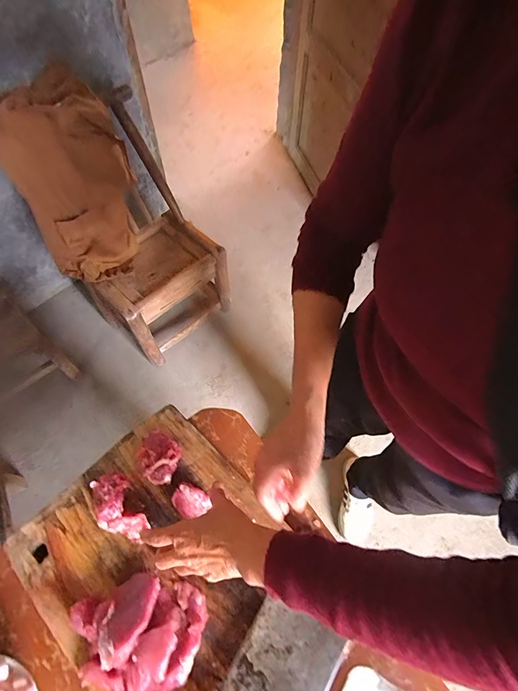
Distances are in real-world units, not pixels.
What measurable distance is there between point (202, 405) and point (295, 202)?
1101 mm

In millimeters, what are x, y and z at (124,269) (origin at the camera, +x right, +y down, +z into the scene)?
(-425, -239, 1100)

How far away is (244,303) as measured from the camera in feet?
4.611

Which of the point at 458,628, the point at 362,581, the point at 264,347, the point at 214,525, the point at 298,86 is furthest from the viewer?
the point at 298,86

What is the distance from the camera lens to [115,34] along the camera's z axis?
0.986 meters

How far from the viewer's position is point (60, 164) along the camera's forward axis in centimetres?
94.9

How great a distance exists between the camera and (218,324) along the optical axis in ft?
4.419

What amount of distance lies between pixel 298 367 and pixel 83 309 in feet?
4.285

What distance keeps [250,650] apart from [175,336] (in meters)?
0.984

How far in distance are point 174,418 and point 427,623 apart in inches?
15.71

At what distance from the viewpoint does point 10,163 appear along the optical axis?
88.6 cm

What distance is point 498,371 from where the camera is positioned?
205 mm

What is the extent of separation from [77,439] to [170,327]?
49.5 cm

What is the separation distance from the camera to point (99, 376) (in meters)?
1.231

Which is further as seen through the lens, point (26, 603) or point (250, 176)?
point (250, 176)

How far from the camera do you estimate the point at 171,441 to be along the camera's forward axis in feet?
1.629

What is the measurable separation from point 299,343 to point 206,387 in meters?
0.970

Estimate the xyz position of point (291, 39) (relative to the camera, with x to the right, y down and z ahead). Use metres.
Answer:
(0.137, -1.285, 1.457)

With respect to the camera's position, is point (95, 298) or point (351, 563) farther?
point (95, 298)

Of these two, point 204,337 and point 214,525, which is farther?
point 204,337

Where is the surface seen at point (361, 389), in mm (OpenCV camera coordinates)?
(146, 62, 496)

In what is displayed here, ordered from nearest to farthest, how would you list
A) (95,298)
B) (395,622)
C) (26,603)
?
(395,622)
(26,603)
(95,298)

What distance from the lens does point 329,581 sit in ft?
0.885
